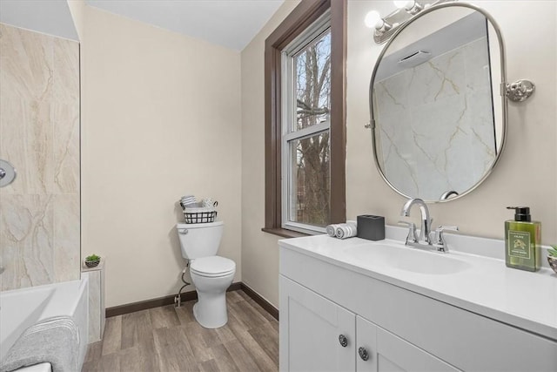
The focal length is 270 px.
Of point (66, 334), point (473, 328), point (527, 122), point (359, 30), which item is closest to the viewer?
point (473, 328)

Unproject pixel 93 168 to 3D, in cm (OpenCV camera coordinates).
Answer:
(-143, -13, 210)

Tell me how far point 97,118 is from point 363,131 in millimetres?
1986

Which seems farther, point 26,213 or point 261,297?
point 261,297

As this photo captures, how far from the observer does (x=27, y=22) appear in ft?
5.11

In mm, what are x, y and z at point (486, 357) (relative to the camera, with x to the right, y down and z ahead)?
(430, 355, 564)

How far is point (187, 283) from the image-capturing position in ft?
7.95

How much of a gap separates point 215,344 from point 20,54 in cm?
215

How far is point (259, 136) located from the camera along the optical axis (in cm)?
241

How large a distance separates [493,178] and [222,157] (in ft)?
7.05

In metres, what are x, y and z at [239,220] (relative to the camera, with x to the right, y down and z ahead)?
(-0.39, 0.35, 2.73)

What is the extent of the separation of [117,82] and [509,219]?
2.60 m

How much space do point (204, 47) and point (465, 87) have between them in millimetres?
2268

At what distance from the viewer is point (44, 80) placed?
1698 mm

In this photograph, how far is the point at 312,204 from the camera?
201cm

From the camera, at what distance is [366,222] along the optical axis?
1263 millimetres

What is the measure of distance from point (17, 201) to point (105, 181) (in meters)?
0.57

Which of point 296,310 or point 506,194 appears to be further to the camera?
point 296,310

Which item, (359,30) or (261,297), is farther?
(261,297)

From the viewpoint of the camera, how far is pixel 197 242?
89.5 inches

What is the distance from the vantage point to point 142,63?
2.29m

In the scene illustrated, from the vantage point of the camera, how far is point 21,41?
1638mm

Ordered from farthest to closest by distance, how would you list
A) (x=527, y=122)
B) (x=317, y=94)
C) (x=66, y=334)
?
(x=317, y=94) > (x=66, y=334) > (x=527, y=122)
